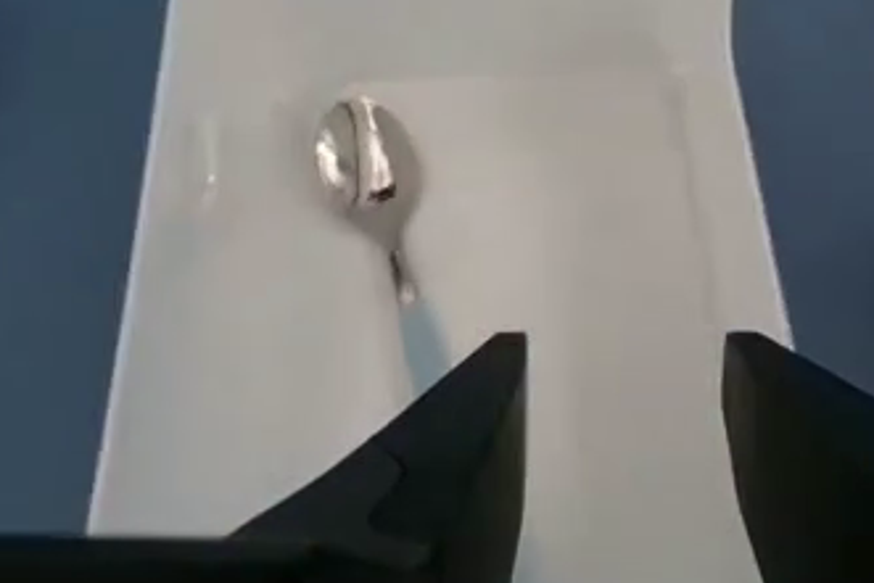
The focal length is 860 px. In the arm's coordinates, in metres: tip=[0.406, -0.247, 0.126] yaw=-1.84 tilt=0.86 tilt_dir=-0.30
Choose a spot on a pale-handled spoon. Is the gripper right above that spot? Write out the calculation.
Pale-handled spoon: pixel (365, 162)
Where the gripper would land: (571, 528)
Offset right in the picture ≈ -0.062 m
Offset up in the picture ≈ 0.106 m
Picture right, in the arm's axes = (cos(yaw), sin(yaw)) = (cos(-1.84), sin(-1.84)) = (-0.266, -0.964)
Picture up, in the arm's axes = (-sin(yaw), cos(yaw)) = (0.964, -0.266)
Move = offset right × picture right + offset up × picture up = -0.062 × (-0.266, -0.964) + 0.106 × (0.964, -0.266) = (0.119, 0.032) m
Target = tip + move = (0.406, -0.247) + (0.119, 0.032) = (0.525, -0.215) m
Distance to move = √(0.119² + 0.032²) = 0.123 m
Lined up (within 0.02 m)? 0.123 ≥ 0.02, so no
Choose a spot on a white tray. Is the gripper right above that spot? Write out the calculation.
White tray: pixel (260, 51)
Where the gripper would land: (571, 528)
Offset right in the picture ≈ -0.090 m
Offset up in the picture ≈ 0.127 m
Picture right, in the arm's axes = (cos(yaw), sin(yaw)) = (cos(-1.84), sin(-1.84)) = (-0.266, -0.964)
Picture up, in the arm's axes = (-sin(yaw), cos(yaw)) = (0.964, -0.266)
Move = offset right × picture right + offset up × picture up = -0.090 × (-0.266, -0.964) + 0.127 × (0.964, -0.266) = (0.146, 0.053) m
Target = tip + move = (0.406, -0.247) + (0.146, 0.053) = (0.552, -0.194) m
Distance to move = √(0.146² + 0.053²) = 0.155 m
Lined up (within 0.02 m)? 0.155 ≥ 0.02, so no
